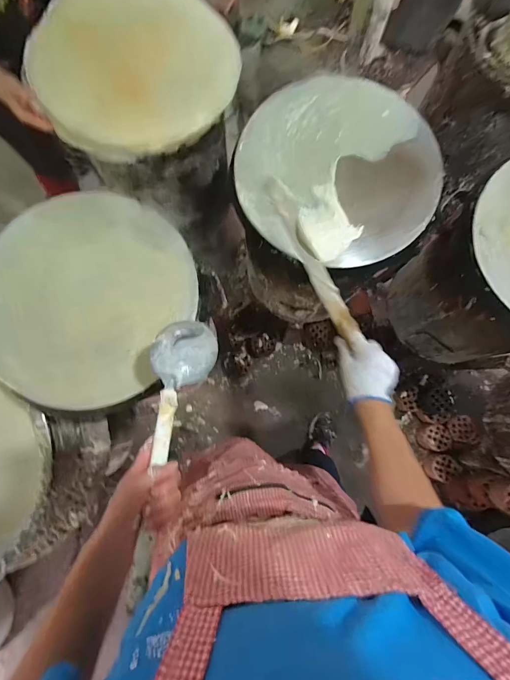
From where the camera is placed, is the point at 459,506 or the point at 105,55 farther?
the point at 459,506

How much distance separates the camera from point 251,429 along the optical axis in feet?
4.403

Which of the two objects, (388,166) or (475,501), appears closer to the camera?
(388,166)

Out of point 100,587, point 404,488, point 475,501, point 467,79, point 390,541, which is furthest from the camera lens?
point 475,501

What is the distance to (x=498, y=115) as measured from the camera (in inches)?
30.23

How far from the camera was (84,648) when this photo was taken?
0.334 metres

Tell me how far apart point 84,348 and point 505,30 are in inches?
39.73

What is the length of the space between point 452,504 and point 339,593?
1.254 m

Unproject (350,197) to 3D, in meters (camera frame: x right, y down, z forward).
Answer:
(0.182, -0.272, 0.658)

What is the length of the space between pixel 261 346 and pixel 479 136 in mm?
878

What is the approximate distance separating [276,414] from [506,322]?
857 mm

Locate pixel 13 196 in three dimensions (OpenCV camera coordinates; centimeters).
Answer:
(-109.6, -65.2, 156.8)

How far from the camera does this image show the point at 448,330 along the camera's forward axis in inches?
33.85

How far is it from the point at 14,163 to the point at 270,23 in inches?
52.16

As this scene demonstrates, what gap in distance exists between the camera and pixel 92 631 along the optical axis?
343 mm

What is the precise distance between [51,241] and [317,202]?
19.12 inches

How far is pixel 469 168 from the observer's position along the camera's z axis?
879 millimetres

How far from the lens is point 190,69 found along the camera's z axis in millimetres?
733

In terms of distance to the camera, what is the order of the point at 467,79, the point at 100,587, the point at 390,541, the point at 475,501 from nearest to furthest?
the point at 390,541 → the point at 100,587 → the point at 467,79 → the point at 475,501

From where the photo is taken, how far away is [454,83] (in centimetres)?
80.2

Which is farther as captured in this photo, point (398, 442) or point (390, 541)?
point (398, 442)

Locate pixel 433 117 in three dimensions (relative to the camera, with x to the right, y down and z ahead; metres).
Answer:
(0.455, -0.566, 0.883)

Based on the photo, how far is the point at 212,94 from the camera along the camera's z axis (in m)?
0.725
